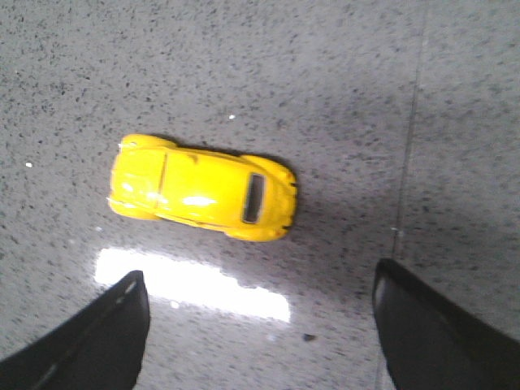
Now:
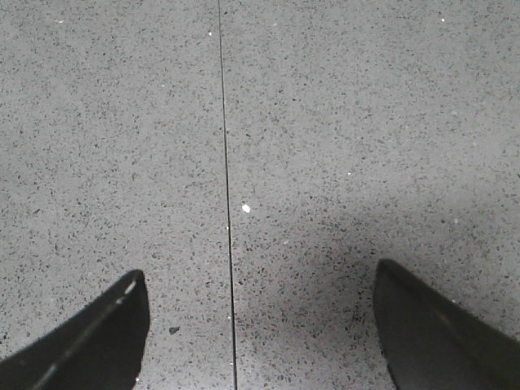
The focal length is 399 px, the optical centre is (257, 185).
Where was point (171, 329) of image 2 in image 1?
[305, 336]
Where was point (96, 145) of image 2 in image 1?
[237, 66]
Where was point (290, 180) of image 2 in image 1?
[501, 185]
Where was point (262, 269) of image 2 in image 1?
hidden
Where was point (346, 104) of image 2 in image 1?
out of view
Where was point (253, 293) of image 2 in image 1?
hidden
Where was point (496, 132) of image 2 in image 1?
out of view
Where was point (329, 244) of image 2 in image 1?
out of view
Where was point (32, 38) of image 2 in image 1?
out of view
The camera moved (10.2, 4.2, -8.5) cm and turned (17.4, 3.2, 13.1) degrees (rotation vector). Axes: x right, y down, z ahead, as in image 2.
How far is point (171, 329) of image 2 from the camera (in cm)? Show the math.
In image 1: (305, 336)
Lens distortion: small
Corrected for the turn = (305, 336) rotated by (-17.4, -3.2, -13.1) degrees = (343, 479)
Shift in x = 343 - 171 = 172 px
Pixels from centre = 343 - 257 = 86 px
Depth = (focal length × move right - pixels from centre × move ahead) / shift = (399 × 10.2 - 86 × (-8.5)) / 172 = (4069.8 - (-731)) / 172 = 4800.8 / 172 = 27.9 cm
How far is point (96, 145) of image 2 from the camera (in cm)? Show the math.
In image 1: (237, 66)
Lens distortion: small
Corrected for the turn = (237, 66) rotated by (-17.4, -3.2, -13.1) degrees = (204, 199)
Shift in x = 204 - 96 = 108 px
Pixels from centre = 204 - 257 = -53 px
Depth = (focal length × move right - pixels from centre × move ahead) / shift = (399 × 10.2 - (-53) × (-8.5)) / 108 = (4069.8 - 450.5) / 108 = 3619.3 / 108 = 33.5 cm
